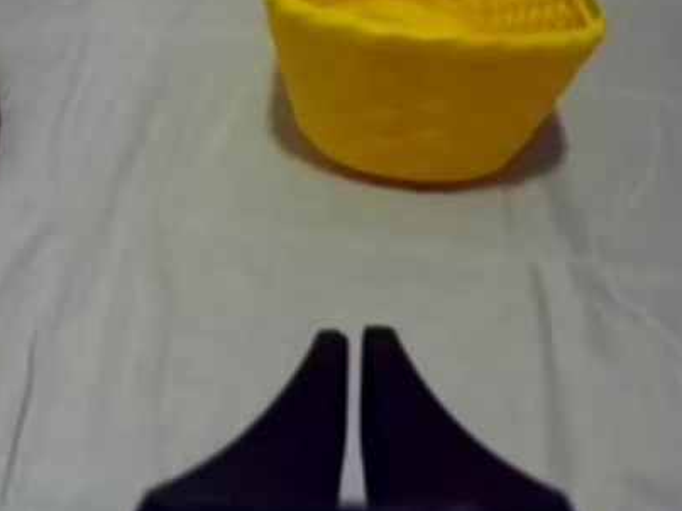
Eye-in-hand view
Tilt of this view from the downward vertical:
38°
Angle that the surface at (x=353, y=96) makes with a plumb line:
8°
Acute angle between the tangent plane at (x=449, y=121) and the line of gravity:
5°
